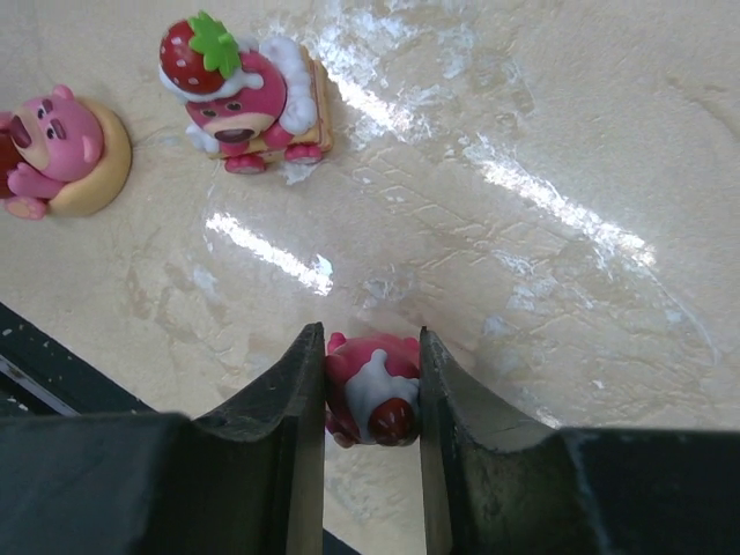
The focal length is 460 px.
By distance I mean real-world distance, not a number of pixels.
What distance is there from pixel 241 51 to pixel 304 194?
0.067 m

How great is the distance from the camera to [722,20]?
16.2 cm

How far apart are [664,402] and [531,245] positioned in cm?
8.0

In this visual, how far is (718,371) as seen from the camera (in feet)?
0.561

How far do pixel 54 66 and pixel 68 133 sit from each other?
0.216ft

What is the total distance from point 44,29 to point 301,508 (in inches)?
10.35

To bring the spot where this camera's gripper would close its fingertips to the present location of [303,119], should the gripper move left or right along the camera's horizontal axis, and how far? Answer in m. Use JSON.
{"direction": "left", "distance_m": 0.026}

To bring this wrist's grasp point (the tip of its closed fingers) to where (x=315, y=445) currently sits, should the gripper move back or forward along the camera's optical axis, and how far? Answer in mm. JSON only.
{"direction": "back", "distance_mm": 43}

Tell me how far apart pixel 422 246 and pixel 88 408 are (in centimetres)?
19.4

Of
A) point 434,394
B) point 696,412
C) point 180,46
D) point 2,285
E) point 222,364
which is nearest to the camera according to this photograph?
point 434,394

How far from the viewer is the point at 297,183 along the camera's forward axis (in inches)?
7.90

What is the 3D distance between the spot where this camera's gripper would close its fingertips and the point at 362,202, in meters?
0.070

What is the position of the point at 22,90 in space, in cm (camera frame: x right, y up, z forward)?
(-18.0, 9.8, 22.7)

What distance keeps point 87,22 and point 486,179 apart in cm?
20.5

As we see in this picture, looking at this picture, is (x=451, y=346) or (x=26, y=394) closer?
(x=451, y=346)

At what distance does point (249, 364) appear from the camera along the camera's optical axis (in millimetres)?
213

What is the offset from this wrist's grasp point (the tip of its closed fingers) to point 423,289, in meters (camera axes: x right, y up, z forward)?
(0.020, 0.016, 0.043)

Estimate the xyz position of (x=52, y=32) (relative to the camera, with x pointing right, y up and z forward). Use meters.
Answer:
(-0.161, 0.124, 0.221)

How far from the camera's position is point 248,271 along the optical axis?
0.209m

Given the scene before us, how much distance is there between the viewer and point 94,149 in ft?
0.634

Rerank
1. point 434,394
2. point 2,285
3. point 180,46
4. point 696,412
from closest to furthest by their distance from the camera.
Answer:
1. point 434,394
2. point 180,46
3. point 696,412
4. point 2,285

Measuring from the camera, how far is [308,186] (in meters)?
0.200

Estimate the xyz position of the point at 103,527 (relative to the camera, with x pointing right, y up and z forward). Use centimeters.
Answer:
(-2.0, -1.8, 3.2)

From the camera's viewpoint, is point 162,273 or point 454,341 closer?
point 454,341

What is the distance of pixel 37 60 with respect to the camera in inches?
8.83

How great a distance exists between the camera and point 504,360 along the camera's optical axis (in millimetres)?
188
